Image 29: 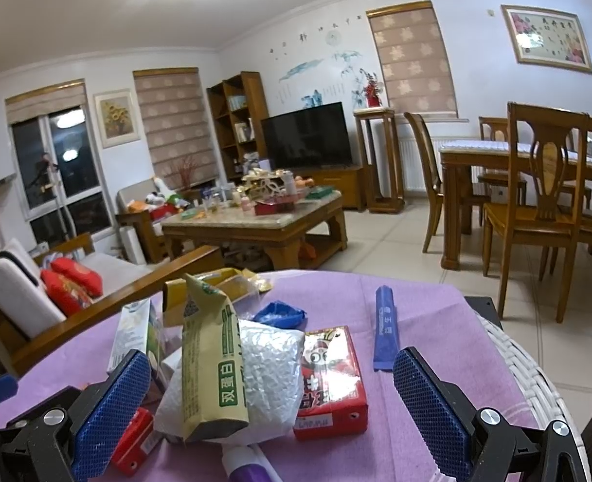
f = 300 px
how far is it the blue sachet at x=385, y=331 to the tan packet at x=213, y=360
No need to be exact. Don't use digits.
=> Fifteen centimetres
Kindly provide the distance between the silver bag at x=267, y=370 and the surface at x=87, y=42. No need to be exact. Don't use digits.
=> Three hundred ninety-seven centimetres
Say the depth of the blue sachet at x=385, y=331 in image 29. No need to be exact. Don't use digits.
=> Twenty-five centimetres
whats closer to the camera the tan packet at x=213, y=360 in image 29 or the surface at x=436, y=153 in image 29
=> The tan packet at x=213, y=360 in image 29
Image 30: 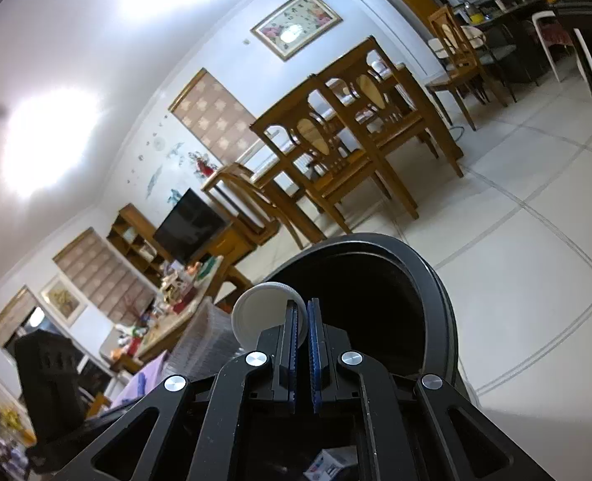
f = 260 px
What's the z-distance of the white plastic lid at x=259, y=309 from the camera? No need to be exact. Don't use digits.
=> Twelve centimetres
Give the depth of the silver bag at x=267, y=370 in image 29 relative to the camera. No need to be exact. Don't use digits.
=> Sixteen centimetres
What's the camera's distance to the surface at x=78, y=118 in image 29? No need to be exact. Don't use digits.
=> Two hundred sixty-one centimetres
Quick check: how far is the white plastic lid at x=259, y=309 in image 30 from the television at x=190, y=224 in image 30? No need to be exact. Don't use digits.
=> Three hundred sixty-nine centimetres
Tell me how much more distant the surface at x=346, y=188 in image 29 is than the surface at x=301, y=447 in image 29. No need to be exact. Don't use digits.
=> Three hundred five centimetres
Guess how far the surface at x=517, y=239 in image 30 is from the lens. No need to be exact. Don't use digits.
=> Seventy-six centimetres
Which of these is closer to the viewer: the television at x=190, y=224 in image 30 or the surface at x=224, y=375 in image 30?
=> The surface at x=224, y=375 in image 30
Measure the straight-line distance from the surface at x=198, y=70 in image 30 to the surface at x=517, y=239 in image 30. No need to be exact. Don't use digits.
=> Three hundred seventy-six centimetres
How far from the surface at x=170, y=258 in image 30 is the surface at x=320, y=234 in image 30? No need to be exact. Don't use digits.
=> Two hundred eighty-nine centimetres
